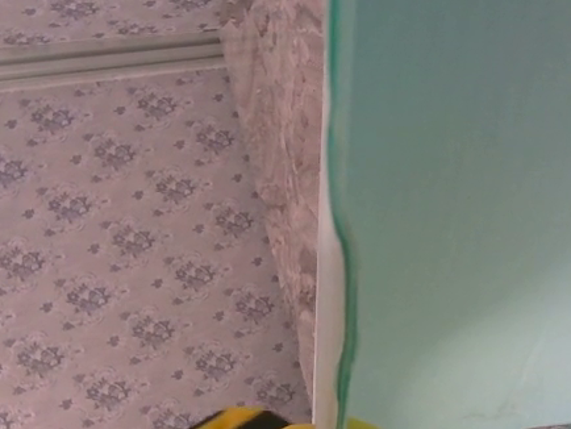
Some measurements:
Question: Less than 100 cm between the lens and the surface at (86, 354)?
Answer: Yes.

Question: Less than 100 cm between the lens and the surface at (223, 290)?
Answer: Yes.

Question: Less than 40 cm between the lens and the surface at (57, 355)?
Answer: No.

